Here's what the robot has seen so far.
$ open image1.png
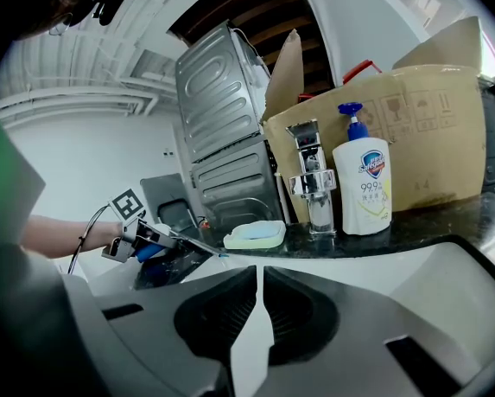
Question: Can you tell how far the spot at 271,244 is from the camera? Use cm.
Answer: about 22.0 centimeters

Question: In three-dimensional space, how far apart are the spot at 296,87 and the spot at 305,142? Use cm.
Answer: about 38.8 centimeters

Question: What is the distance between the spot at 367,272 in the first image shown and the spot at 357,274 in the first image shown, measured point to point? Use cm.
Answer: about 1.3 centimeters

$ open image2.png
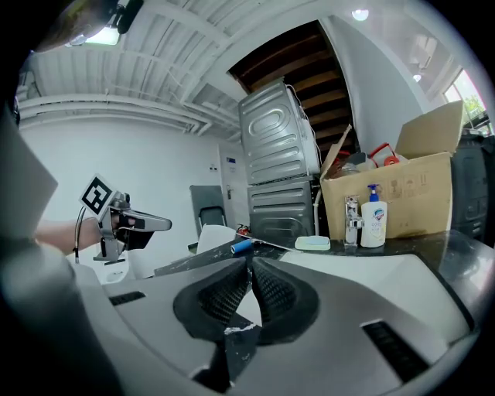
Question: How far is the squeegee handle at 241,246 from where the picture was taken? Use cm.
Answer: about 43.4 centimeters

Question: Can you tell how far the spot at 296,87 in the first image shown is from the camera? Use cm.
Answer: about 37.6 centimeters

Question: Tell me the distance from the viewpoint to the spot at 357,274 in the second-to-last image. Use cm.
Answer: about 11.4 centimeters

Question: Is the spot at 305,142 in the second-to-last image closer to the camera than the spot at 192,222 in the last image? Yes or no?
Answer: yes

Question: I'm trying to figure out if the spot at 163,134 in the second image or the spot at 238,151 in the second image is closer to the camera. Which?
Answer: the spot at 163,134 in the second image

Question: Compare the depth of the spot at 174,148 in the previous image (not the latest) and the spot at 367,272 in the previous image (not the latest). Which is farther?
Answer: the spot at 174,148 in the previous image (not the latest)

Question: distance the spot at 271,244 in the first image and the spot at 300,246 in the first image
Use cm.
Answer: about 5.1 centimeters

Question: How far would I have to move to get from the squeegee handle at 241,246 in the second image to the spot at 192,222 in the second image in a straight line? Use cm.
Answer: about 188.5 centimeters

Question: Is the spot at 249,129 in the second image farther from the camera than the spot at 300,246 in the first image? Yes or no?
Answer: yes

